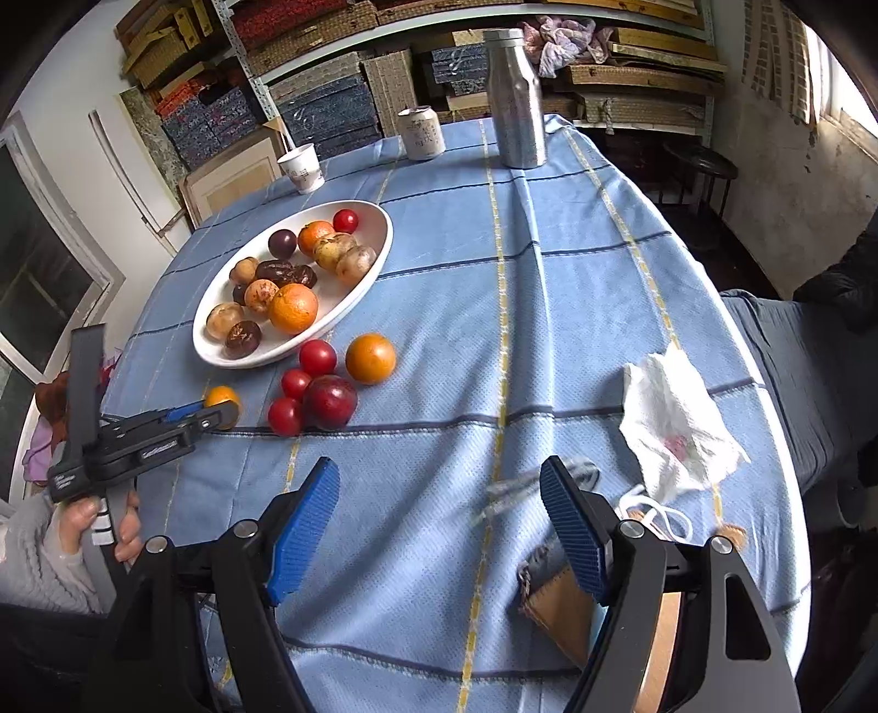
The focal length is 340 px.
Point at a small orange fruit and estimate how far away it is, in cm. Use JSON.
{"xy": [370, 360], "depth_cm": 23.4}
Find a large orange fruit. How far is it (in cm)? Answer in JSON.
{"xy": [294, 305], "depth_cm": 26.7}
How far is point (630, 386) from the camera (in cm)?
19.3
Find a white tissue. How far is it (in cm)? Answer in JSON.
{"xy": [681, 441], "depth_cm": 16.8}
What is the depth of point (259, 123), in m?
1.02
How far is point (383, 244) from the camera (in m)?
0.31
